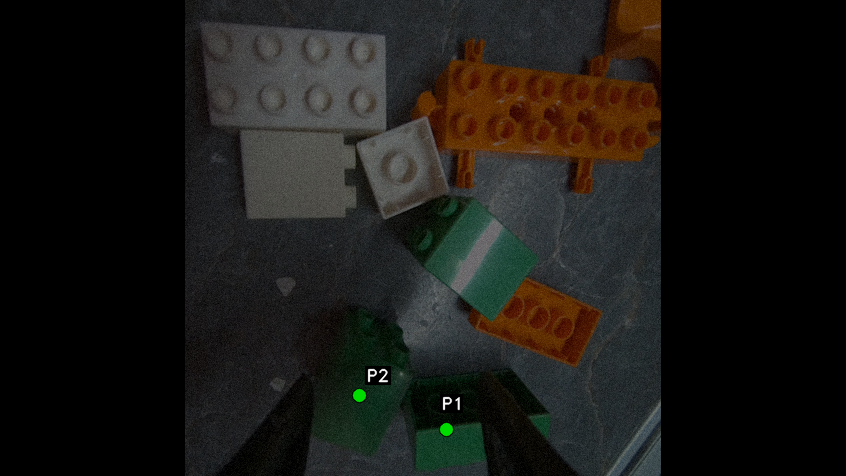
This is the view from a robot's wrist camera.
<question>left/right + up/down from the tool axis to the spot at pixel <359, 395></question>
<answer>left 0.014 meters, down 0.014 meters</answer>
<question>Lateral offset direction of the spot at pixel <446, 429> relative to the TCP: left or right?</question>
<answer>right</answer>
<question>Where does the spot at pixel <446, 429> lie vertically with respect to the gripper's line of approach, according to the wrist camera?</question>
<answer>down 0.035 meters</answer>
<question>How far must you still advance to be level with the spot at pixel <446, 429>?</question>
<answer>0.006 meters</answer>
